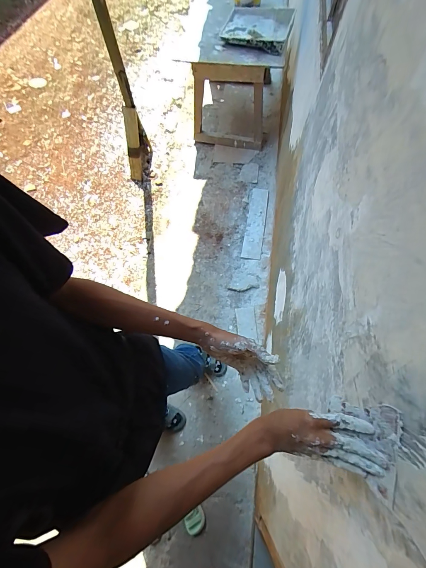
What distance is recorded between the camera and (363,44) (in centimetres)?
69.1

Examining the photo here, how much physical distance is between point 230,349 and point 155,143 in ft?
7.131

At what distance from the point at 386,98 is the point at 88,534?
0.790 metres

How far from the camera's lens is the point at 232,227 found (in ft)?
5.872

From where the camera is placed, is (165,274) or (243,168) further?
(243,168)

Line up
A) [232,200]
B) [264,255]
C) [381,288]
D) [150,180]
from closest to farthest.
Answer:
[381,288], [264,255], [232,200], [150,180]

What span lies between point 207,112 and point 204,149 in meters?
0.381

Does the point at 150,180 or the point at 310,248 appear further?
the point at 150,180

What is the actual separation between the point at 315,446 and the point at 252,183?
1713 mm

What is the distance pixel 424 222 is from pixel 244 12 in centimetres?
201.7

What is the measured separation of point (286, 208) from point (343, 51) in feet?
2.070

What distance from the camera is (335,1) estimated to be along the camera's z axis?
40.24 inches

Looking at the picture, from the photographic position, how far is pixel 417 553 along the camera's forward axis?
1.051ft

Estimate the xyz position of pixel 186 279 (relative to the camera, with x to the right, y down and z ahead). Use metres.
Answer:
(-0.154, -0.025, 1.695)

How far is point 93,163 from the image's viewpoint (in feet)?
7.069

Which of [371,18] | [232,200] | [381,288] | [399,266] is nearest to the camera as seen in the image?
[399,266]

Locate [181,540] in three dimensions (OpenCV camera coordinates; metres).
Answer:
(-0.131, 1.055, 1.210)

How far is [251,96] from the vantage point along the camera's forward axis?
221.4 cm

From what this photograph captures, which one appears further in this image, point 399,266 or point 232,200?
point 232,200

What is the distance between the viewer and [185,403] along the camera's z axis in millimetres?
1442

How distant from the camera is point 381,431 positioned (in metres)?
0.397

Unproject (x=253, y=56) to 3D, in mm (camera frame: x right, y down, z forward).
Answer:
(225, -1257, 1621)

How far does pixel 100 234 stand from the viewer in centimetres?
189.7
